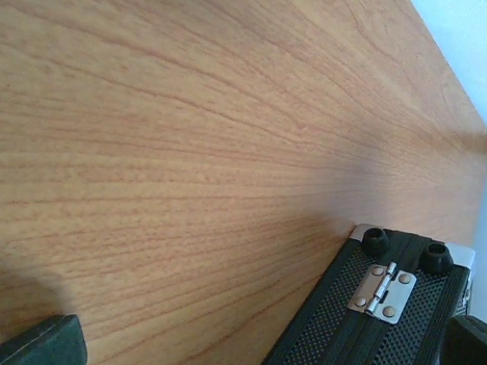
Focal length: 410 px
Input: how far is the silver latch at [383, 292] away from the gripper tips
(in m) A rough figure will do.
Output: Around 0.11m to the silver latch at [383, 292].
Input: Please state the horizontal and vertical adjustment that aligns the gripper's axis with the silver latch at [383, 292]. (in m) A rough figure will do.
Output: Move 0.06m to the right and 0.05m down.
